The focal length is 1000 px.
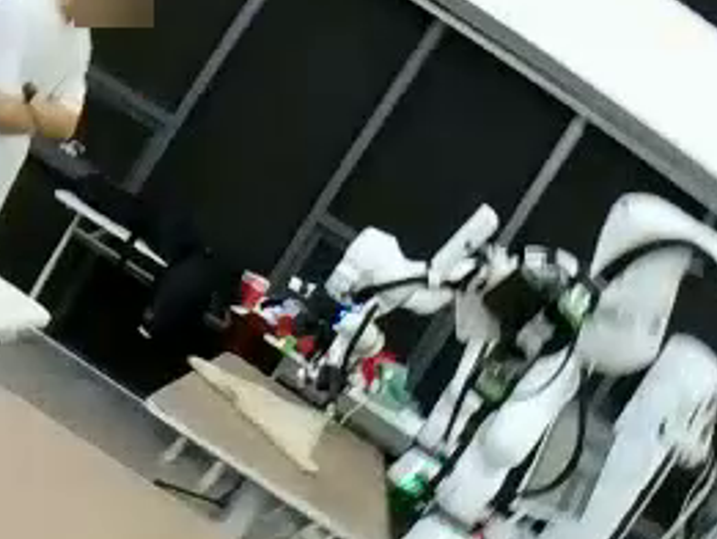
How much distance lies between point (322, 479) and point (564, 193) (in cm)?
310.1

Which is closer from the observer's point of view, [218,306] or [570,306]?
[570,306]

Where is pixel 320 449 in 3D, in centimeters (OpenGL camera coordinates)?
(-10.5, -46.8, -257.6)

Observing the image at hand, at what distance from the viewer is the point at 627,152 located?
5.008 m

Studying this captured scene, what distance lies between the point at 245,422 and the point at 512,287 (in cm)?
155.2

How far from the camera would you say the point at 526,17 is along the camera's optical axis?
469.4 centimetres

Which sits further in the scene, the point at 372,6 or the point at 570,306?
the point at 372,6

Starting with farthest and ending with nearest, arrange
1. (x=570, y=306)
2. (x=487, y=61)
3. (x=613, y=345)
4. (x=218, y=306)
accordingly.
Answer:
(x=487, y=61) > (x=218, y=306) > (x=613, y=345) > (x=570, y=306)

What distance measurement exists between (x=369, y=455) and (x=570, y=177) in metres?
2.599

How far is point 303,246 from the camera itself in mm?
5072

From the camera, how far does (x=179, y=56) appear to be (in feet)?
16.775

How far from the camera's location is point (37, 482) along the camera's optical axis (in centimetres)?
96.3

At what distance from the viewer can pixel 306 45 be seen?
506.5cm

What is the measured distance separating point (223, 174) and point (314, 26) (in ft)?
2.926

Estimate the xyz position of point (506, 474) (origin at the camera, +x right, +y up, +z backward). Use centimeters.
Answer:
(32.4, -45.0, -213.9)

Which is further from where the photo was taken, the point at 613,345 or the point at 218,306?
the point at 218,306

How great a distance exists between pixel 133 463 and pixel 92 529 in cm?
339.4

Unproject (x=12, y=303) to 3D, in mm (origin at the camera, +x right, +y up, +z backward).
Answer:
(-582, -48, -1605)

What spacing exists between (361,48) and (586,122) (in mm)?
1218

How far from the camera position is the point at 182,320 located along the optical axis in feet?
14.253

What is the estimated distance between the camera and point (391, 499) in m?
2.647

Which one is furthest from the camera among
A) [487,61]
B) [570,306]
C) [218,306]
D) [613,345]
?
[487,61]

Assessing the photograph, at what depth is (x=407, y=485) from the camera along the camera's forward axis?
2.835 metres
